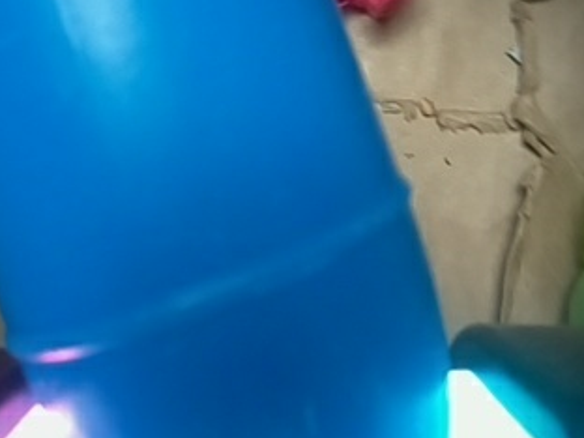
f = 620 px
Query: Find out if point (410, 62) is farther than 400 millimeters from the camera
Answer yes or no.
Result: No
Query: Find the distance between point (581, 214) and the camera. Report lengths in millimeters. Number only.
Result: 185
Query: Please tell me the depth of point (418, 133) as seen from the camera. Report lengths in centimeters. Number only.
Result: 18.7
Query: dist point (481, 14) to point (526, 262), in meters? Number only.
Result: 0.075
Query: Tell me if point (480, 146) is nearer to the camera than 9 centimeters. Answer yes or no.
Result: No
